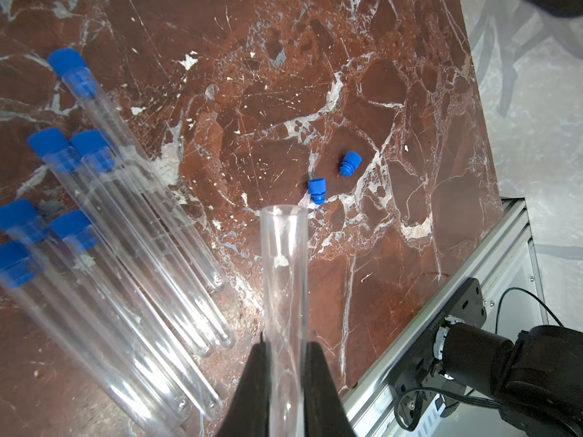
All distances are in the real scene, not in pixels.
[request] How much distance lies between pixel [220, 271] and pixel [415, 332], point to point? No need to be exact. Reply in plain English.
[reply] Approximately 25 cm.
[request] which of pixel [273, 393] and pixel [380, 56] does the camera see from farther away
Reply in plain English.
[reply] Pixel [380, 56] is more distant.
[request] What's the depth of pixel [415, 332] in this frame? No need to be exact. Reply in plain English.
[reply] About 30 cm from the camera.
[request] how far away is pixel [220, 271] from the camera in this shot
No need to be exact. Reply in plain English.
[reply] Looks like 18 cm.
[request] is pixel [476, 160] further away than 20 cm from cam
Return a boolean.
[reply] true
[request] Which of pixel [523, 276] and pixel [544, 81] is at the greater distance from the camera? Reply in plain English.
[reply] The more distant is pixel [523, 276].
